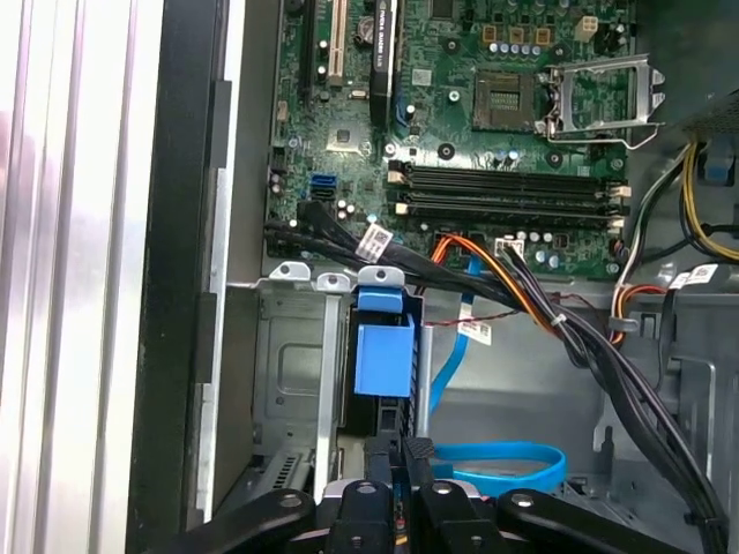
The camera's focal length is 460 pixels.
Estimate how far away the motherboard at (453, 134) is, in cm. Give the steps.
Physical size ≈ 23.1 cm
Opposite edges: (273, 128), (620, 140)
Apparent size = √((620 − 273)² + (140 − 128)²) = 347 px
Distance from the camera = focal length × physical size / apparent size = 460 × 23.1 / 347 = 30.6 cm
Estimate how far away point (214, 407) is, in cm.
16.2
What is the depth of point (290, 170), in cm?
31.3
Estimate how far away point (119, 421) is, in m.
0.329
